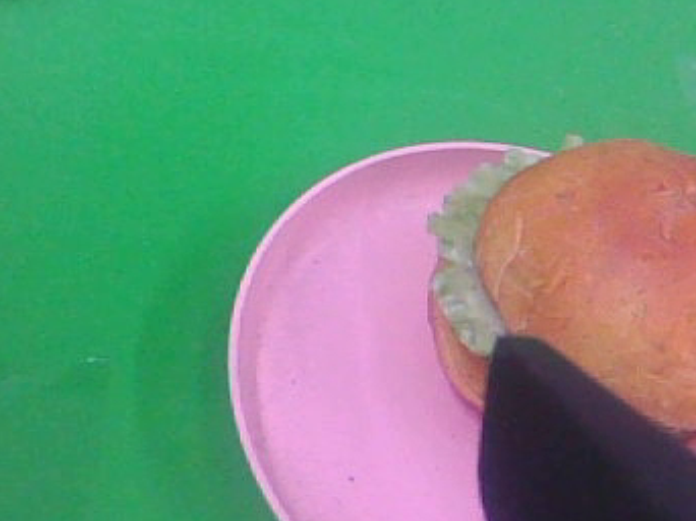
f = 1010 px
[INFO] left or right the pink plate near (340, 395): Right.
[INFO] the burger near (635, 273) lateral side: Right.
